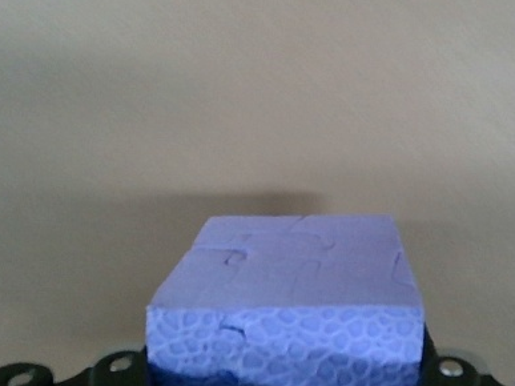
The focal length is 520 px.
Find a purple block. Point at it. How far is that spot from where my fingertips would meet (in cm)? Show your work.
Where the fingertips would meet: at (299, 333), depth ≈ 16.4 cm
Purple block: at (288, 322), depth ≈ 10.5 cm
Forward = object depth − fingertip depth = 10.5 − 16.4 = -5.9 cm
Right of the fingertips ≈ 0.2 cm
Down from the fingertips ≈ -2.5 cm
Distance = √(forward² + right² + down²) = √((-5.9)² + 0.2² + (-2.5)²) = 6.4 cm
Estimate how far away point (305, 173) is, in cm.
21.0
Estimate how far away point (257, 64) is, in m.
0.203
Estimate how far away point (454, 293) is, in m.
0.222
